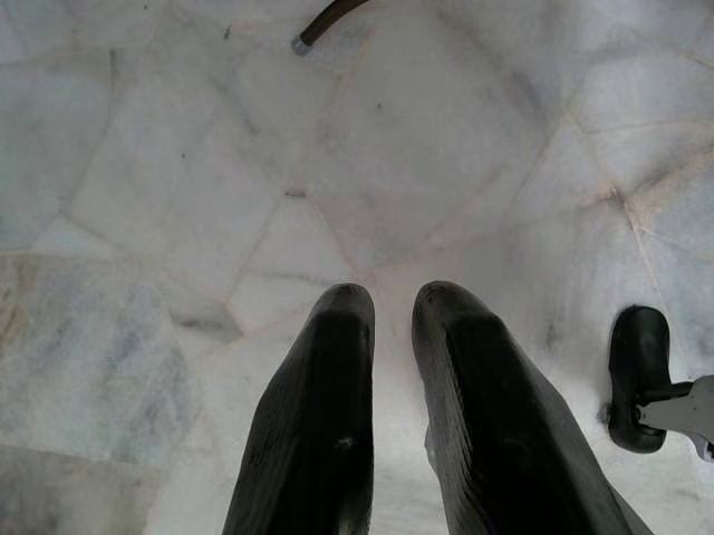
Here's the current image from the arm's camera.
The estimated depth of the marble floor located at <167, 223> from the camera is 718 mm.
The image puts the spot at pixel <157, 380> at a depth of 711 mm.
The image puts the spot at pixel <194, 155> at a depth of 716 mm.
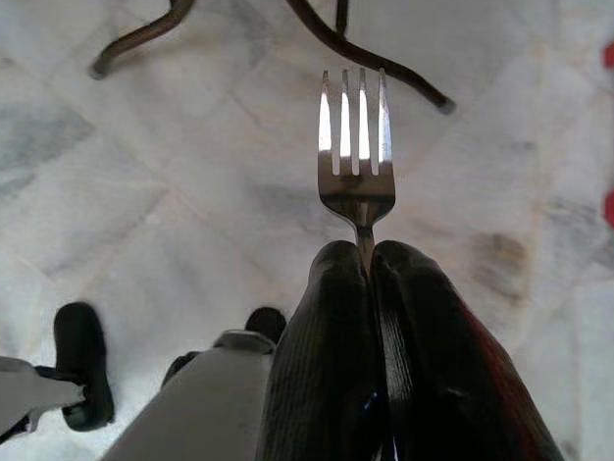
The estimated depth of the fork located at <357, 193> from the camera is 116 mm.
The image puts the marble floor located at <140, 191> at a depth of 675 mm.
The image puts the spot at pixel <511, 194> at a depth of 675 mm.
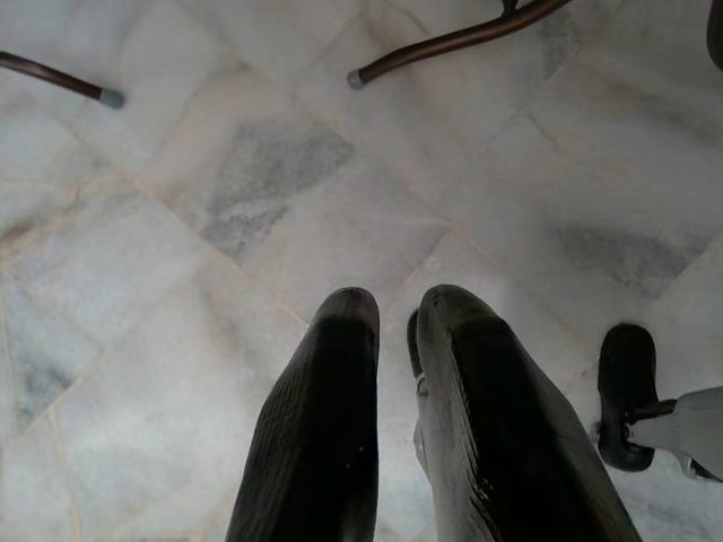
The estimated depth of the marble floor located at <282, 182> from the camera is 689 mm.
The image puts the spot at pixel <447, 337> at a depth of 74 mm.
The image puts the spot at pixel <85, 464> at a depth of 691 mm.
